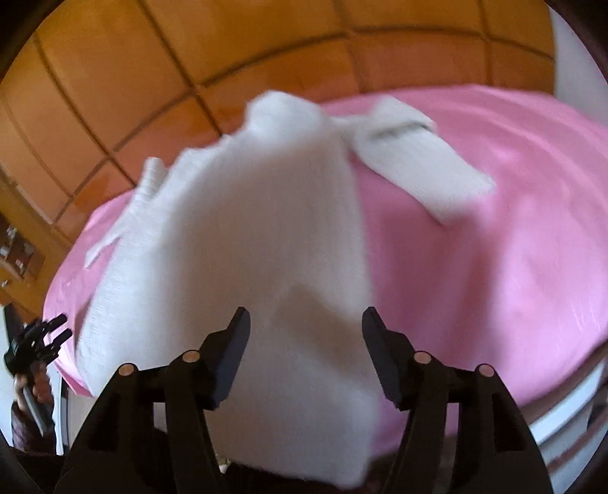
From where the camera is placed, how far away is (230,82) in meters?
0.395

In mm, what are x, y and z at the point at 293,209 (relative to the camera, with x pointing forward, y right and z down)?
(218, -8, -43)

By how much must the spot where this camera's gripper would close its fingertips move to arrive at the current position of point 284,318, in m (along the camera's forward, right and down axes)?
(0.044, -0.015, 0.011)

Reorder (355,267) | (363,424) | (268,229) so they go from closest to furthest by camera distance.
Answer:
(363,424) → (355,267) → (268,229)

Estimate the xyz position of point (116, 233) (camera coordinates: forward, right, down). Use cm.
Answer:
(39.4, -40.9, -5.0)

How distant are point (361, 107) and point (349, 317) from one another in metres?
0.360

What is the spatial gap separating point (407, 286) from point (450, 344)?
5.3 cm

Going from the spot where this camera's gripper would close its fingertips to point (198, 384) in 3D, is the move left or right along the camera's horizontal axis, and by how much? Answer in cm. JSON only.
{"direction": "left", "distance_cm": 3.7}

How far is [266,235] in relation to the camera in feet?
0.702

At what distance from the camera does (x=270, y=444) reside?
0.121 m

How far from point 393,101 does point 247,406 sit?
1.287 feet

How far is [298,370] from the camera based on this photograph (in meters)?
0.149

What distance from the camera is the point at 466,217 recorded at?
0.163 metres

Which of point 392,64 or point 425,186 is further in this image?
point 392,64

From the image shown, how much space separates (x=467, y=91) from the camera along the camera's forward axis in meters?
0.291

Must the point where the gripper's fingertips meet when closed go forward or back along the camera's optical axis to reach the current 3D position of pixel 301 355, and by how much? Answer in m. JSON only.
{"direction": "forward", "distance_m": 0.025}

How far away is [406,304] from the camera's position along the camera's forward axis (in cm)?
14.9

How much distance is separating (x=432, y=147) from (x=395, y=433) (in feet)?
0.907

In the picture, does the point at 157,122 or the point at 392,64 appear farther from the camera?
the point at 157,122

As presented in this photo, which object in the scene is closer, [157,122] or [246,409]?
[246,409]

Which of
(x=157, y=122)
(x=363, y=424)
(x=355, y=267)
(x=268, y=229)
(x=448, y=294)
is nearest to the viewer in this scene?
(x=363, y=424)

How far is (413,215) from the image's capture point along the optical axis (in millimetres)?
185

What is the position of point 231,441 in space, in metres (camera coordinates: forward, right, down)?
(0.127, -0.052, 0.137)

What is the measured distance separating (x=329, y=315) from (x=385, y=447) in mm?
102

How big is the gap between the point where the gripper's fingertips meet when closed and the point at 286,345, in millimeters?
45

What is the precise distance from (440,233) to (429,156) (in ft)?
0.344

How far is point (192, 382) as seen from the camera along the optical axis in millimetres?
63
